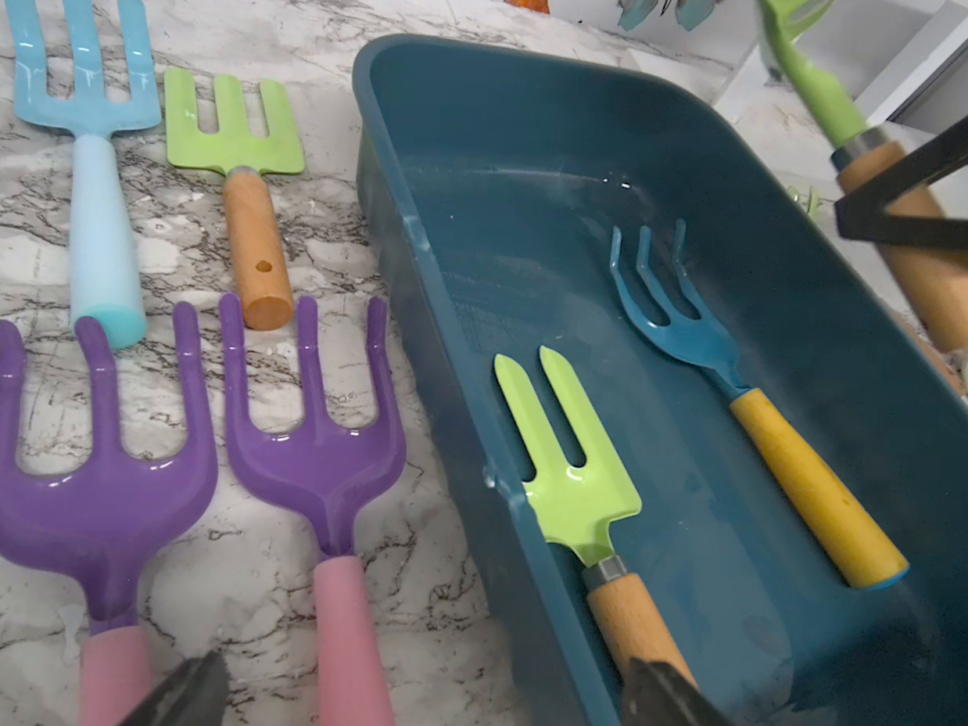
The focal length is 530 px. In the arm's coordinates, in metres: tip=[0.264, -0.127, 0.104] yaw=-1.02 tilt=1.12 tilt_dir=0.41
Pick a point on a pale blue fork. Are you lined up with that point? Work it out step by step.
Pale blue fork: pixel (104, 257)
Going straight down, the gripper lands at: (349, 722)
Offset right in the picture ≈ -0.109 m
Offset up in the picture ≈ 0.142 m
Picture right, in the arm's axes = (cos(yaw), sin(yaw)) = (cos(-1.02), sin(-1.02)) = (0.523, -0.852)
Picture up, in the arm's axes = (-sin(yaw), cos(yaw)) = (0.852, 0.523)
Move = offset right × picture right + offset up × picture up = -0.109 × (0.523, -0.852) + 0.142 × (0.852, 0.523) = (0.064, 0.167) m
Goal = tip + move = (0.264, -0.127) + (0.064, 0.167) = (0.328, 0.040) m
Distance to move = √(0.064² + 0.167²) = 0.179 m
Lined up (within 0.02 m)? 0.179 ≥ 0.02, so no
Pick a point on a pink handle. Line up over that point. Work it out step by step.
Pink handle: pixel (354, 700)
Going straight down, the gripper lands at: (349, 722)
Offset right in the picture ≈ 0.002 m
Offset up in the picture ≈ 0.006 m
Picture right, in the arm's axes = (cos(yaw), sin(yaw)) = (cos(-1.02), sin(-1.02)) = (0.523, -0.852)
Picture up, in the arm's axes = (-sin(yaw), cos(yaw)) = (0.852, 0.523)
Move = offset right × picture right + offset up × picture up = 0.002 × (0.523, -0.852) + 0.006 × (0.852, 0.523) = (0.006, 0.001) m
Goal = tip + move = (0.264, -0.127) + (0.006, 0.001) = (0.270, -0.126) m
Distance to move = √(0.006² + 0.001²) = 0.006 m
Already lined up (within 0.02 m)? 0.006 < 0.02, so yes
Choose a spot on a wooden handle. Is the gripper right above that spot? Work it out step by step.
Wooden handle: pixel (260, 270)
Going straight down, the gripper lands at: (349, 722)
Offset right in the picture ≈ -0.052 m
Offset up in the picture ≈ 0.155 m
Picture right, in the arm's axes = (cos(yaw), sin(yaw)) = (cos(-1.02), sin(-1.02)) = (0.523, -0.852)
Picture up, in the arm's axes = (-sin(yaw), cos(yaw)) = (0.852, 0.523)
Move = offset right × picture right + offset up × picture up = -0.052 × (0.523, -0.852) + 0.155 × (0.852, 0.523) = (0.105, 0.125) m
Goal = tip + move = (0.264, -0.127) + (0.105, 0.125) = (0.369, -0.002) m
Distance to move = √(0.105² + 0.125²) = 0.163 m
Lined up (within 0.02 m)? 0.163 ≥ 0.02, so no
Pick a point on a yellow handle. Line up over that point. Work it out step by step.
Yellow handle: pixel (870, 560)
Going straight down, the gripper lands at: (349, 722)
Offset right in the picture ≈ 0.229 m
Offset up in the picture ≈ 0.063 m
Picture right, in the arm's axes = (cos(yaw), sin(yaw)) = (cos(-1.02), sin(-1.02)) = (0.523, -0.852)
Picture up, in the arm's axes = (-sin(yaw), cos(yaw)) = (0.852, 0.523)
Move = offset right × picture right + offset up × picture up = 0.229 × (0.523, -0.852) + 0.063 × (0.852, 0.523) = (0.173, -0.162) m
Goal = tip + move = (0.264, -0.127) + (0.173, -0.162) = (0.437, -0.289) m
Distance to move = √(0.173² + (-0.162)²) = 0.237 m
Already lined up (within 0.02 m)? 0.237 ≥ 0.02, so no
